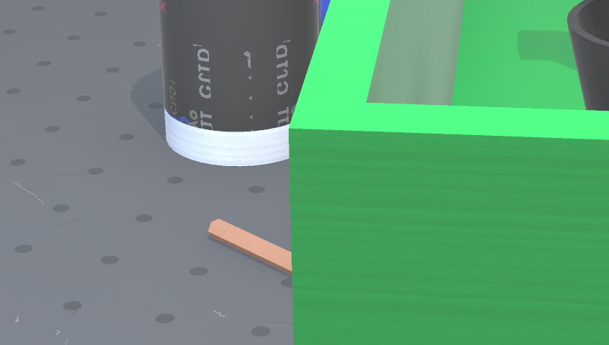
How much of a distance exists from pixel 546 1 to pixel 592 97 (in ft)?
1.065

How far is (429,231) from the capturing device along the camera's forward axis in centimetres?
29.5

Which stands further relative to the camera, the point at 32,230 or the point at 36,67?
the point at 36,67

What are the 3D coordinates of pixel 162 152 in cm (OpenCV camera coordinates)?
(-5.8, -0.8, 68.8)

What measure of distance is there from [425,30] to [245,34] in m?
0.173

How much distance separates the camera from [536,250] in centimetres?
29.4

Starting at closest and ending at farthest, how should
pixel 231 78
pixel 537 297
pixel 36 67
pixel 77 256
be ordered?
pixel 537 297 → pixel 77 256 → pixel 231 78 → pixel 36 67

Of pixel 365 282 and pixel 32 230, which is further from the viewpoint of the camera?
pixel 32 230

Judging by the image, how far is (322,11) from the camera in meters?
0.799

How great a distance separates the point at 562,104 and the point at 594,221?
43.2 centimetres

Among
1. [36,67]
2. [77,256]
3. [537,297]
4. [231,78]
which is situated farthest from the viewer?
[36,67]

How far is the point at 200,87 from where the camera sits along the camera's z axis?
66.3 centimetres

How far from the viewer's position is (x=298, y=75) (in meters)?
0.668

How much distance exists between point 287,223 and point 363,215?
334 millimetres

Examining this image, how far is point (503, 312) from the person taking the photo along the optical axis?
301 mm

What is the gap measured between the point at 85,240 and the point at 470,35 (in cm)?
25.0

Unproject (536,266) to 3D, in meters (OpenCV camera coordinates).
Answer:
(0.041, 0.016, 0.296)

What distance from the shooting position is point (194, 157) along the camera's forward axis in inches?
26.74

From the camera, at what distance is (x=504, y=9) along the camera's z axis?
0.822 m

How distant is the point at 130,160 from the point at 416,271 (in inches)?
15.45

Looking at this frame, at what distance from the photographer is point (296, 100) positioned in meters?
0.672

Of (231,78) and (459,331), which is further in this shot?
(231,78)

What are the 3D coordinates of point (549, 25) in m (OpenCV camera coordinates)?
(0.116, -0.070, 0.801)
